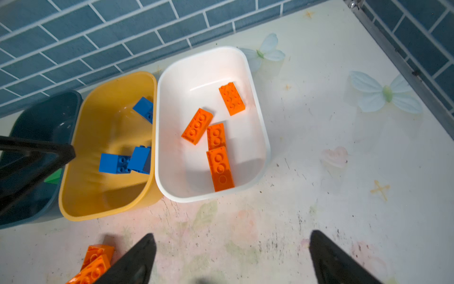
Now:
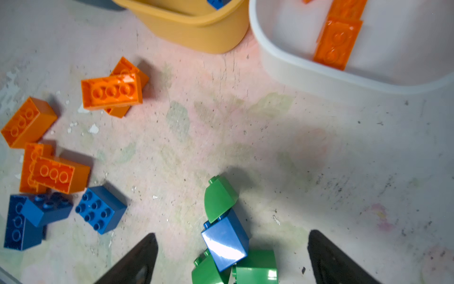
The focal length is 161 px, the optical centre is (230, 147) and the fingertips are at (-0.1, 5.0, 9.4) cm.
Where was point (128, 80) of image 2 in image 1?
[97, 263]
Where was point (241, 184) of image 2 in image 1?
out of view
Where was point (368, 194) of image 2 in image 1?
[294, 236]
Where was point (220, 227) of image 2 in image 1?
out of view
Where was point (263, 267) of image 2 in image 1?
out of view
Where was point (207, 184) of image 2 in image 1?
out of view
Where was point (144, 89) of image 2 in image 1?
[112, 258]
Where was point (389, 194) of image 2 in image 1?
[305, 227]
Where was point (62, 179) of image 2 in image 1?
out of view
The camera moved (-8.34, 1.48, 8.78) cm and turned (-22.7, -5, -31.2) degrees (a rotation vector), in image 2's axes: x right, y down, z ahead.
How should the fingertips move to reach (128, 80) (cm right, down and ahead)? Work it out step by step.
Match in image 1: (97, 263)
Lens distortion: small, but non-square pixels can throw off triangulation
Depth ≈ 19.2 cm
Right of the camera ≈ -12.3 cm
Down from the camera ≈ -7.5 cm
Offset = (right, down, depth) − fingertips = (-12.3, -7.5, 19.2) − (-0.1, 5.0, 9.4) = (-12.2, -12.5, 9.8) cm
Between the fingers? no
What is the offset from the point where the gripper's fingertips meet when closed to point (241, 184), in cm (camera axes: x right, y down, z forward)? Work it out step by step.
Match in image 1: out of view, so can't triangulate
Depth ≈ 18.8 cm
Right of the camera ≈ 1.2 cm
Down from the camera ≈ 4.1 cm
Offset = (right, down, depth) − fingertips = (1.2, 4.1, 18.8) − (-0.1, 5.0, 9.4) = (1.3, -0.9, 9.4) cm
Between the fingers? no
